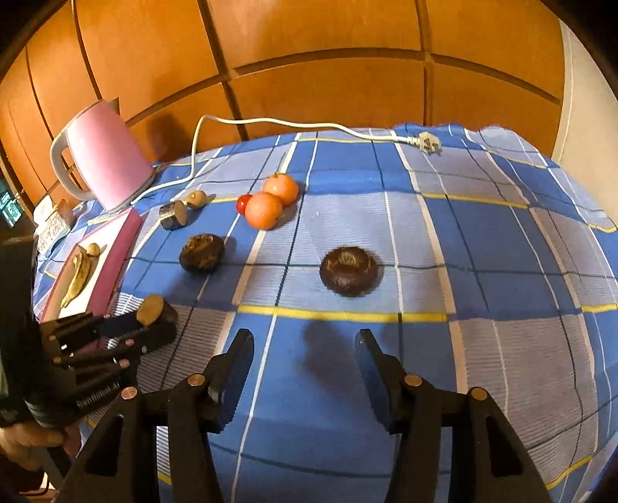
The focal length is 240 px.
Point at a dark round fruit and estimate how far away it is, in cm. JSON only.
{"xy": [348, 271], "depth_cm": 16.7}
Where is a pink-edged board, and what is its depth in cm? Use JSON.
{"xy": [123, 240], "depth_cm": 25.8}
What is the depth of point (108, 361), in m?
0.104
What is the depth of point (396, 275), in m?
0.181
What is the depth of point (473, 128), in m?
0.330
